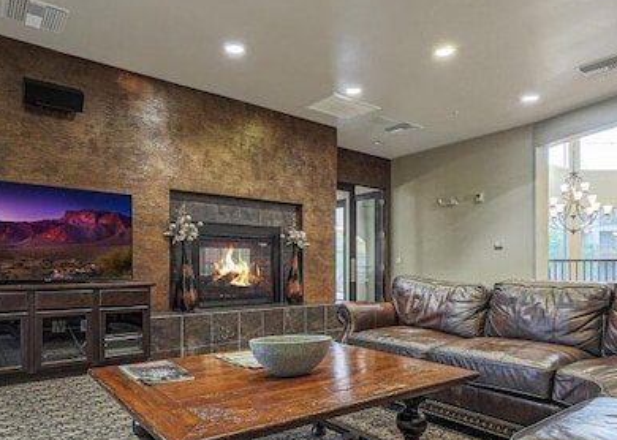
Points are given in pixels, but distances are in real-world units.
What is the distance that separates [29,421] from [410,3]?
400 cm

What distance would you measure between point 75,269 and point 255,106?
2950 millimetres

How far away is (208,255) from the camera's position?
208 inches

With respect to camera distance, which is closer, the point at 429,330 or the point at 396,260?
the point at 429,330

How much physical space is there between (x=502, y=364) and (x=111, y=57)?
170 inches

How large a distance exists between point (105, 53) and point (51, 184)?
4.43 feet

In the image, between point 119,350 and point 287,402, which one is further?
point 119,350

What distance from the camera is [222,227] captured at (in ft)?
17.7

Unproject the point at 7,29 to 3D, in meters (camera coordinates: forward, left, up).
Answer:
(3.94, 2.60, 1.62)

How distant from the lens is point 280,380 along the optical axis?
72.5 inches

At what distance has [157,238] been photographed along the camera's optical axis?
476 cm

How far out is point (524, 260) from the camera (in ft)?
20.7

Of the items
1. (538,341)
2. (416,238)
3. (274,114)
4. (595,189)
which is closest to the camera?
(538,341)

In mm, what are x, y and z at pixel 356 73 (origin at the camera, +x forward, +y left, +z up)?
(4885, -498, 1510)

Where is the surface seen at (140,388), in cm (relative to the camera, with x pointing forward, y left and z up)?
(169, 68, -68)

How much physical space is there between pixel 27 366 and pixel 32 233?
1177 millimetres

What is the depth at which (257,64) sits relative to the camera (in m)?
4.63

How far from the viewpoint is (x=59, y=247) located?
4.04 metres

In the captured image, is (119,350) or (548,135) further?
(548,135)

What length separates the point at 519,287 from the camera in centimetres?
337

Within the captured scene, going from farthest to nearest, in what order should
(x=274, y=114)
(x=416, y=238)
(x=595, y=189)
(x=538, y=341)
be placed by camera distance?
1. (x=595, y=189)
2. (x=416, y=238)
3. (x=274, y=114)
4. (x=538, y=341)

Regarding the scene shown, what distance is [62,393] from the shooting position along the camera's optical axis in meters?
3.26

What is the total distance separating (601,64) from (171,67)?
430cm
